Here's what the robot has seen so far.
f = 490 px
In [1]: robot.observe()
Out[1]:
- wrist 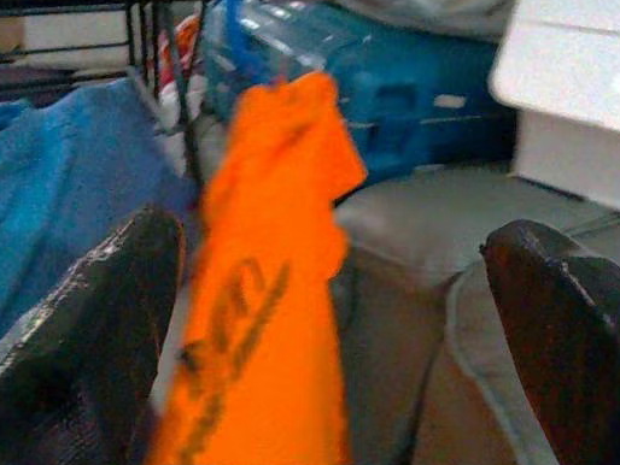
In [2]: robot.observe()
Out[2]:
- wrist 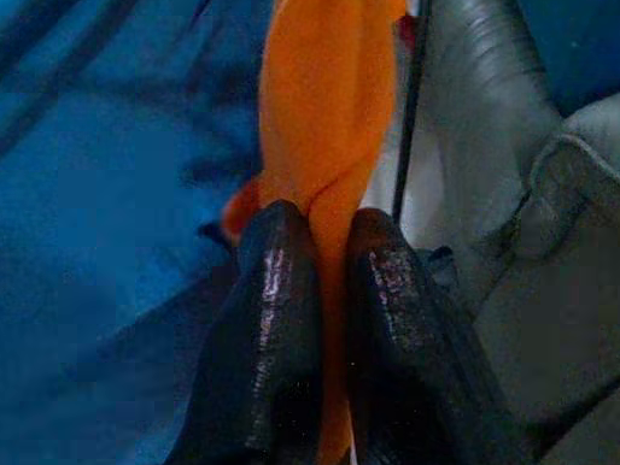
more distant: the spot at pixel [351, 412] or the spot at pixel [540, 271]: The spot at pixel [540, 271]
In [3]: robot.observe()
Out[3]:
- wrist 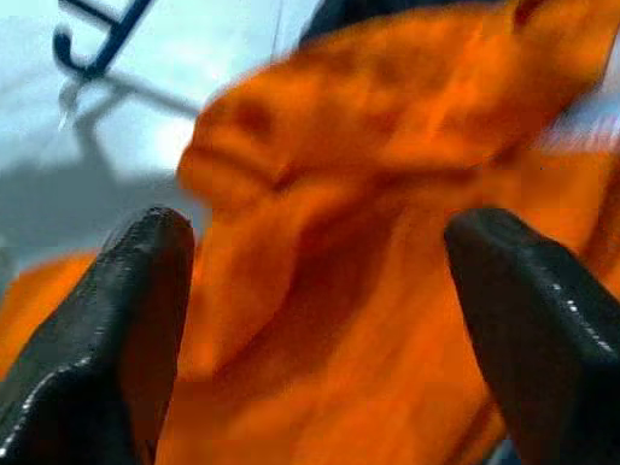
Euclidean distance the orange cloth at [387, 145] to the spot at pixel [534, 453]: 5.3 in
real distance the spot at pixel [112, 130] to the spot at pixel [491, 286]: 9.5 in
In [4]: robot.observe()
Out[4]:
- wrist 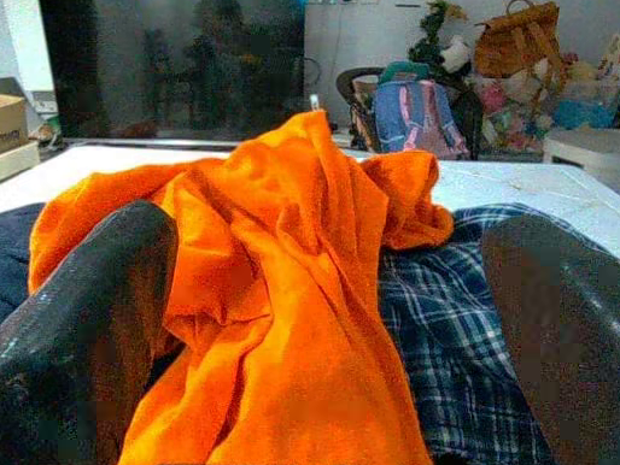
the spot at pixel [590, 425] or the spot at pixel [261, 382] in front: The spot at pixel [590, 425]
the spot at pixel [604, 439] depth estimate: 2.7 in
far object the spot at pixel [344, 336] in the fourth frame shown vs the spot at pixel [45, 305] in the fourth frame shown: The spot at pixel [344, 336] in the fourth frame shown
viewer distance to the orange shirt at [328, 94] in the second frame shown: 3.3 in
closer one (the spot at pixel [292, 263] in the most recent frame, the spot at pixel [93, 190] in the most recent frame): The spot at pixel [292, 263] in the most recent frame
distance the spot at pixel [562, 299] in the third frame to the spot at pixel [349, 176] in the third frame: 5.0 in
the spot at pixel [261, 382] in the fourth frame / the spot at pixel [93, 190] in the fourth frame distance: 5.1 in
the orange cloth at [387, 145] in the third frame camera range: 7.6 in
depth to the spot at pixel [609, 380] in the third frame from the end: 17.5 in
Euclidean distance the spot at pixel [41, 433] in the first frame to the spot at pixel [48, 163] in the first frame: 8.5 in
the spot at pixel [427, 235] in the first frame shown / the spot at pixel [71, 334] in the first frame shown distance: 19.4 in
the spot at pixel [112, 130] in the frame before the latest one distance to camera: 10.6 in
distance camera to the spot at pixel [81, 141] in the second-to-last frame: 10.3 in
